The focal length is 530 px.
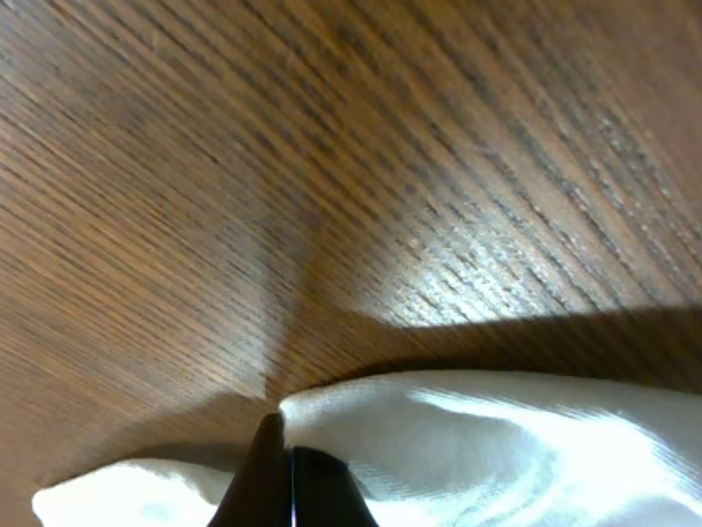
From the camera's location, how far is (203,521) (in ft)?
0.42

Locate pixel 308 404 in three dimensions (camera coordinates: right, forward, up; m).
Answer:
(-0.007, 0.088, -0.024)

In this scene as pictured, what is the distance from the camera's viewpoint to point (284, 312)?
0.08m

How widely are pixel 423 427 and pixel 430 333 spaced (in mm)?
19

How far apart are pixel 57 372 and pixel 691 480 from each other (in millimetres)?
105

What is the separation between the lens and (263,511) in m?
0.06

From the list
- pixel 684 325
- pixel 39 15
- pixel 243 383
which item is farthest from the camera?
pixel 243 383

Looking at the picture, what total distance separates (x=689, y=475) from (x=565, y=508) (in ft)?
0.07

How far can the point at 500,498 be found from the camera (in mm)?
94

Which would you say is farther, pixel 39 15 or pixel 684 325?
pixel 684 325

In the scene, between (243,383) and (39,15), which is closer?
(39,15)

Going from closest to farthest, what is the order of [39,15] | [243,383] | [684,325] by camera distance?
[39,15] → [684,325] → [243,383]

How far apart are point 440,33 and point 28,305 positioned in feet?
0.25

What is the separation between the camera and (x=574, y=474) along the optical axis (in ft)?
0.28

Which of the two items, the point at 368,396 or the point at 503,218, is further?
the point at 368,396

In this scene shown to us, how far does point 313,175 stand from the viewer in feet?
0.19

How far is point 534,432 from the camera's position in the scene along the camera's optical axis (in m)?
0.08

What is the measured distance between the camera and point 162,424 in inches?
4.13

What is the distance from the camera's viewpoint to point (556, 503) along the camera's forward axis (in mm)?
91

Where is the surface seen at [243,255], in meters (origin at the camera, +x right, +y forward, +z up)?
(-0.014, 0.069, 0.001)

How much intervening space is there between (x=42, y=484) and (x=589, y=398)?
0.14 m

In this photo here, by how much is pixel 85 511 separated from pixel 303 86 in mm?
148

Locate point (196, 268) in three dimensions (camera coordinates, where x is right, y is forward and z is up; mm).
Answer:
(-21, 71, -1)
